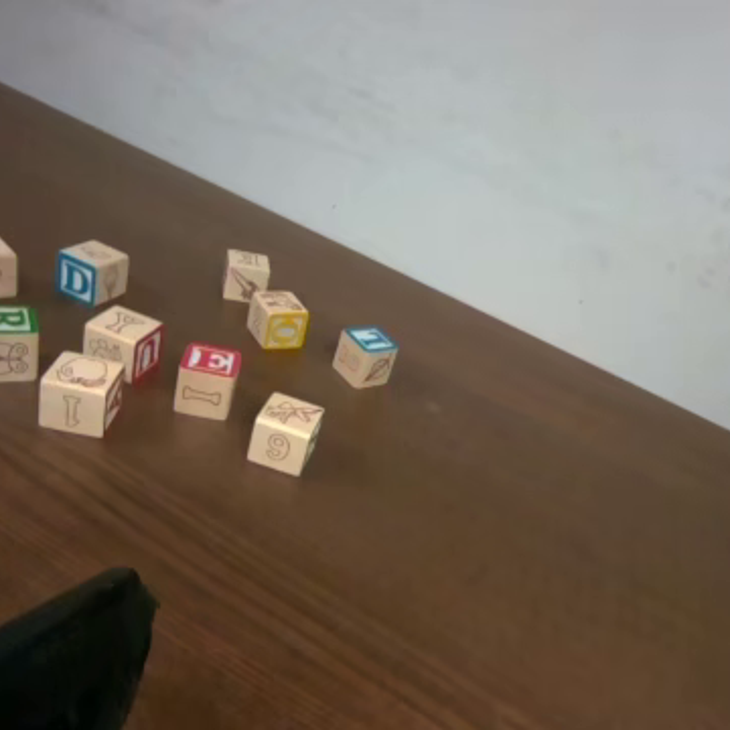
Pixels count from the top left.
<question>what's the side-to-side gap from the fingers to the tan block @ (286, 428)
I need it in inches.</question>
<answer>left by 4</answer>
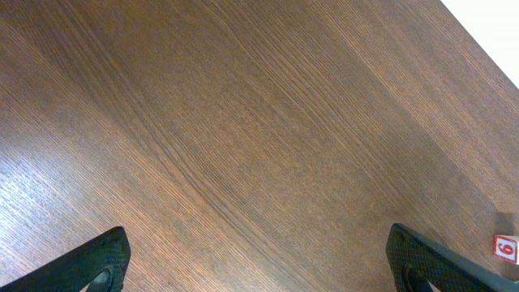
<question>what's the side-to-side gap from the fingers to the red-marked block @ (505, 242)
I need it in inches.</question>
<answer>right by 13</answer>
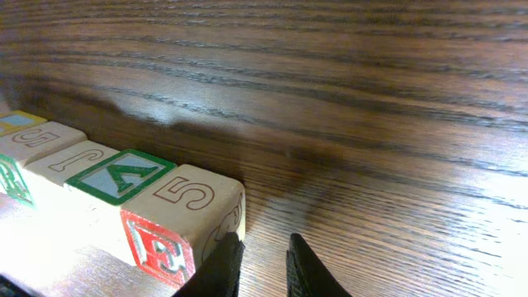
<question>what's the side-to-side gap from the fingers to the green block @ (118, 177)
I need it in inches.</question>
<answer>left by 2</answer>
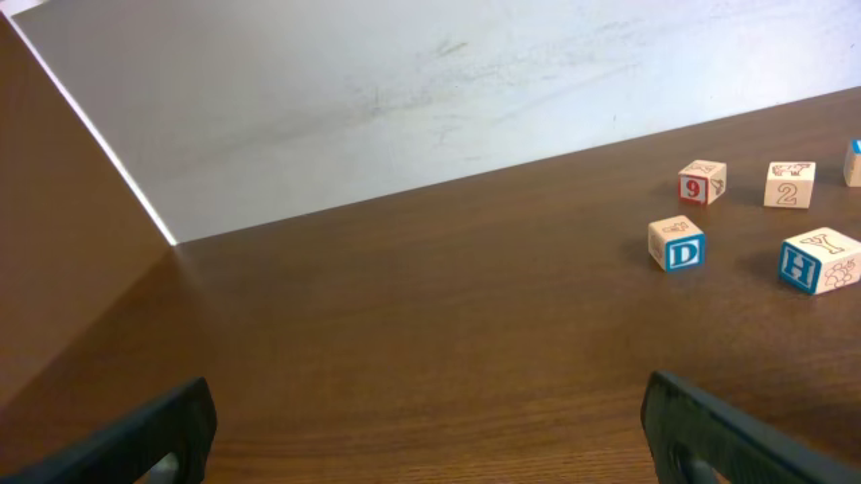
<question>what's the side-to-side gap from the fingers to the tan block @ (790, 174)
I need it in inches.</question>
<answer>right by 12</answer>
